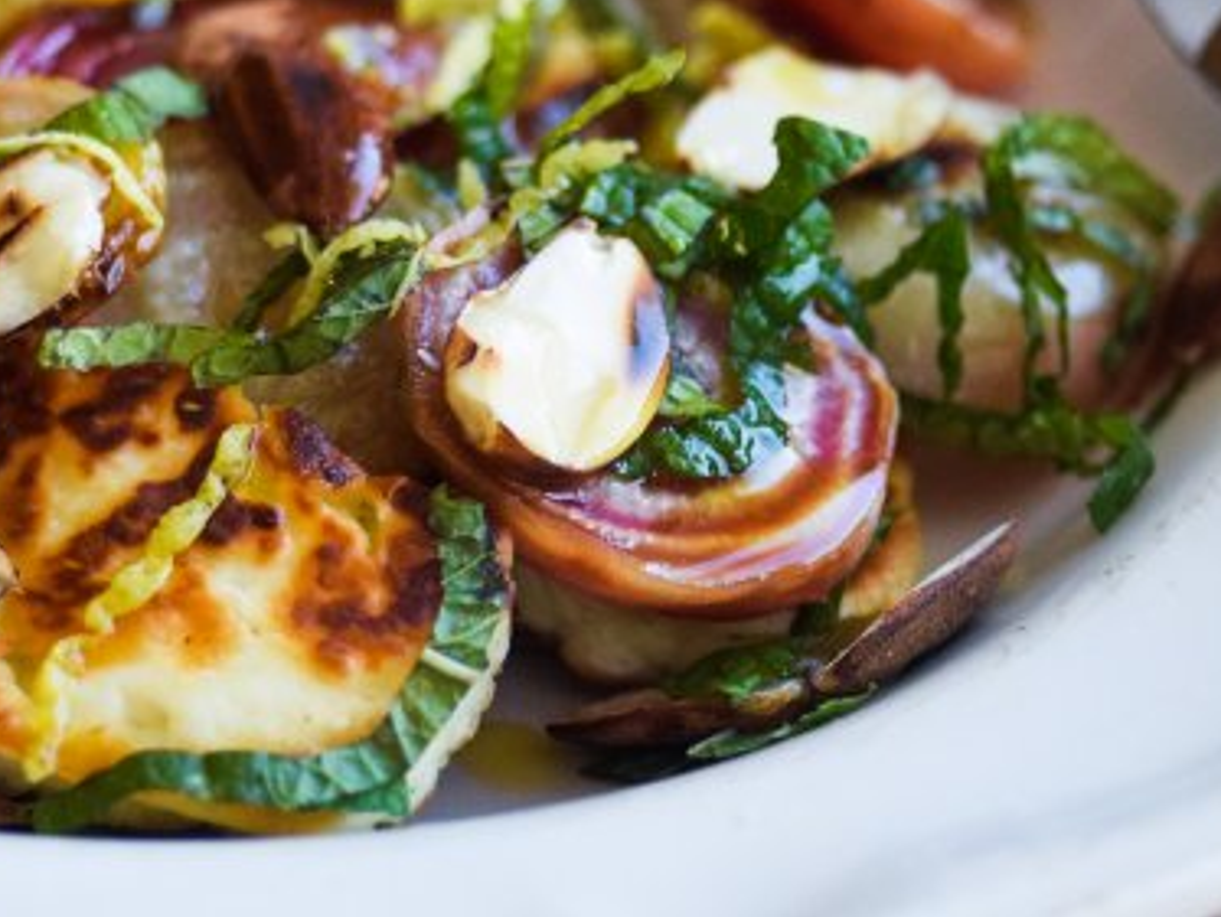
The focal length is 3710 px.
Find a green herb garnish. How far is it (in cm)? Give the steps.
Position in the image: (246, 337)
Edges: (47, 367), (416, 275)
Size in pixels = sqrt((416 - 47)^2 + (367 - 275)^2) = 380 px
Actual size: about 2.9 cm
Depth = focal length * actual size / size in pixels = 3710 * 2.9 / 380 = 28.3 cm
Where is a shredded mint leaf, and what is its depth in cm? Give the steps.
Position in the image: (350, 765)
Edges: (40, 830), (507, 611)
Size in pixels = sqrt((507 - 40)^2 + (830 - 611)^2) = 516 px
Actual size: about 3.7 cm
Depth = focal length * actual size / size in pixels = 3710 * 3.7 / 516 = 26.6 cm
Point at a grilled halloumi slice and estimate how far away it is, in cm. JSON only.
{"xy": [164, 660], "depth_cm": 26.8}
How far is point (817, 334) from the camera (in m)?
0.29
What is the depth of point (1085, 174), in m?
0.32
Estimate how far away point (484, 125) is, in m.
0.31
